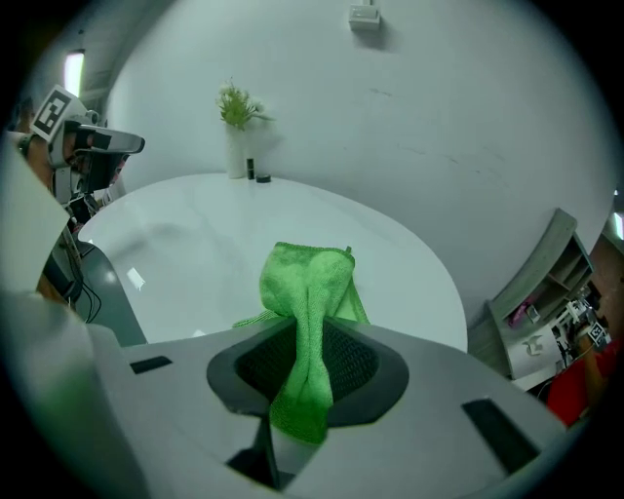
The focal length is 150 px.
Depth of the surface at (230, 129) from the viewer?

38.4 centimetres

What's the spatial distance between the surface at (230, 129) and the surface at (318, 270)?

56.7 centimetres

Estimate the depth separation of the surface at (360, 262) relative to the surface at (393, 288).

3.3 centimetres

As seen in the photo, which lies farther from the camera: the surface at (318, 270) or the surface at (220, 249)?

the surface at (220, 249)

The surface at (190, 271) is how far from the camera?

16.2 centimetres

